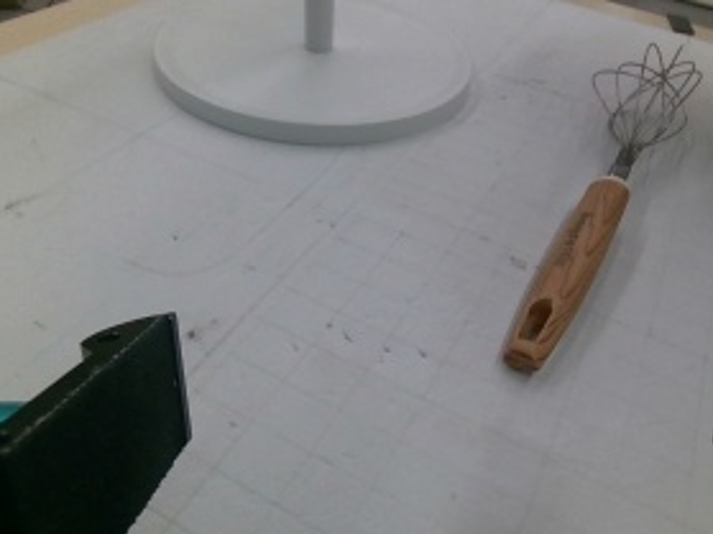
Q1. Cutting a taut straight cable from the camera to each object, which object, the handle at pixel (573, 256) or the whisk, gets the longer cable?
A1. The whisk

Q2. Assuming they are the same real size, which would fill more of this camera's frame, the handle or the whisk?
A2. The handle

